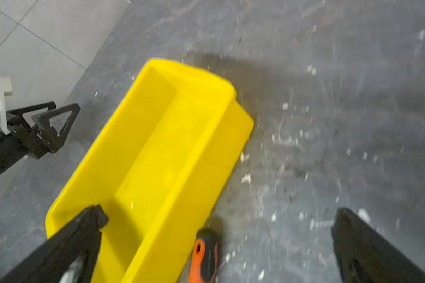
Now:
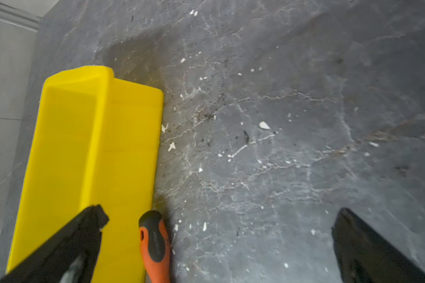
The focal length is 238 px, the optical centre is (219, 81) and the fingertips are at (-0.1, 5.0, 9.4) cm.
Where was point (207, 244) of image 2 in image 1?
out of view
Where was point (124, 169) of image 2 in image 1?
[205, 179]
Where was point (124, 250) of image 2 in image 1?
[176, 253]
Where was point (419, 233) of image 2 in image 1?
out of view
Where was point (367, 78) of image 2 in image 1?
out of view
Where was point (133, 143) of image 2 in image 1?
[219, 160]
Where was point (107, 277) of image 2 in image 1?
[147, 274]
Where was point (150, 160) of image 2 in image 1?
[222, 179]
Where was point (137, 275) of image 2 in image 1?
[172, 281]
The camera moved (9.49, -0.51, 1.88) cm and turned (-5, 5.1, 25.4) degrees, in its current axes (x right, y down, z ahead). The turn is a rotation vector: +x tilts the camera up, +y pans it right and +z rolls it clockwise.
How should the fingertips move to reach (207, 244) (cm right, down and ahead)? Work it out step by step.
In image 1: out of view, so can't triangulate
Estimated depth ≈ 20.8 cm
Right of the camera ≈ -1.0 cm
Down from the camera ≈ 13.4 cm
Offset = (right, down, depth) - fingertips = (-1.0, 13.4, 20.8) - (-0.1, 5.0, 9.4) = (-0.9, 8.4, 11.4) cm
Would the fingertips close on that exact spot? no
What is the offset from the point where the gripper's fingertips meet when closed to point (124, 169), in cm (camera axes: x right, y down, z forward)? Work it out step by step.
In image 1: (205, 179)
Lens distortion: small
Without the rotation = (205, 179) rotated by (5, -5.1, -25.4) degrees = (223, 157)
Shift in x = 223 - 124 = 99 px
Pixels from centre = 223 - 219 = 4 px
Depth = (focal length · move right - pixels from centre · move ahead) / shift = (238 · 9.49 - 4 · 1.88) / 99 = (2258.62 - 7.52) / 99 = 2251.1 / 99 = 22.7 cm
Right of the camera ≈ -9.0 cm
Down from the camera ≈ 7.9 cm
Offset = (right, down, depth) - fingertips = (-9.0, 7.9, 22.7) - (-0.1, 5.0, 9.4) = (-8.9, 2.9, 13.3) cm
Would the fingertips close on that exact spot? no
